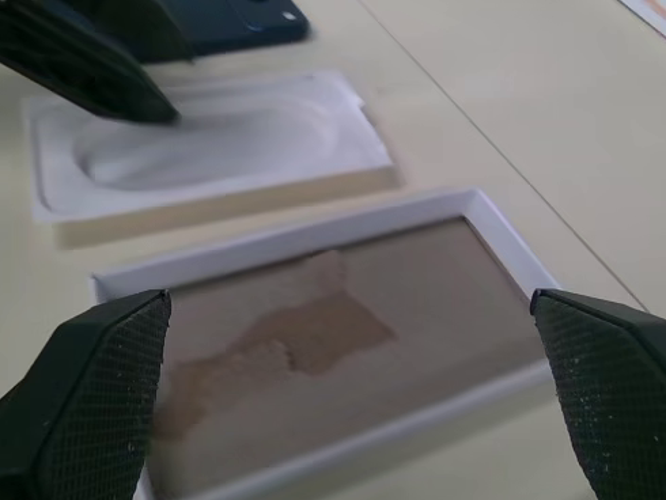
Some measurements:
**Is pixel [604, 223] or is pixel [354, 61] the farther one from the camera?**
Pixel [354, 61].

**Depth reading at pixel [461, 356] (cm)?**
21.6 cm.

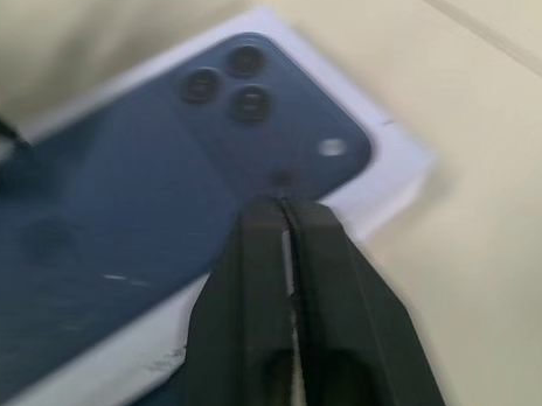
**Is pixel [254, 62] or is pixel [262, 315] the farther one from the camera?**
Pixel [254, 62].

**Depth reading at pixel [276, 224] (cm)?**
7.8 cm.

